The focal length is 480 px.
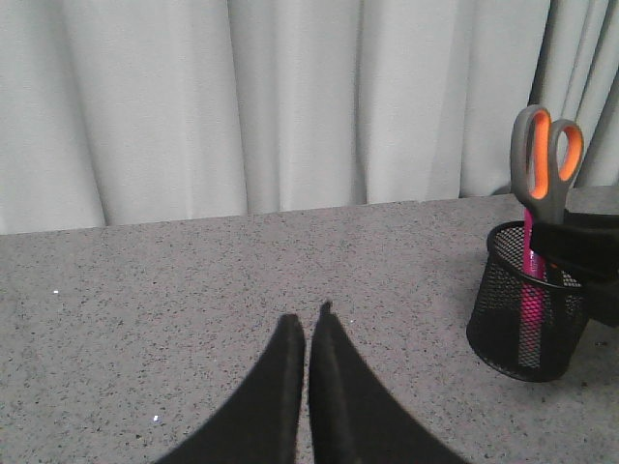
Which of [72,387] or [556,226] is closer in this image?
[556,226]

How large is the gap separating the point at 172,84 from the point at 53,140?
0.422ft

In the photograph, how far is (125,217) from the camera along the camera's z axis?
55.8cm

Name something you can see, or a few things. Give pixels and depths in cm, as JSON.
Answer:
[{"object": "scissors", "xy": [546, 164], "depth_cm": 31.3}, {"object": "pen", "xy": [531, 291], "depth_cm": 33.1}, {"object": "bin", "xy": [503, 330], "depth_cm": 36.4}]

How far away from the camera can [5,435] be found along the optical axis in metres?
0.312

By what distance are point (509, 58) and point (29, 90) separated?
0.521 metres

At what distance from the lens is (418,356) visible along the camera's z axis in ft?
1.272

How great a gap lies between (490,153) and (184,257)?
1.398 feet

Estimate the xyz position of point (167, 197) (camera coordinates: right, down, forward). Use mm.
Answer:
(-163, -17, 546)

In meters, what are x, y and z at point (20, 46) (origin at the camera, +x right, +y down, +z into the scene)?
(-0.256, -0.147, 0.425)

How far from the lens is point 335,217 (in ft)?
1.866

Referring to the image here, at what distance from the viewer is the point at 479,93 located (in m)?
0.597

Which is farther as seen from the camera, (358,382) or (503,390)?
(503,390)

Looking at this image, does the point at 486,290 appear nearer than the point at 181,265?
Yes

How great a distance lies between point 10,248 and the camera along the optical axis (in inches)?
18.99

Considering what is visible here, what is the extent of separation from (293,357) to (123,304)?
37.4 centimetres

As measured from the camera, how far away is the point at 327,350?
92 mm

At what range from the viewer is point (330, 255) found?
1.644ft
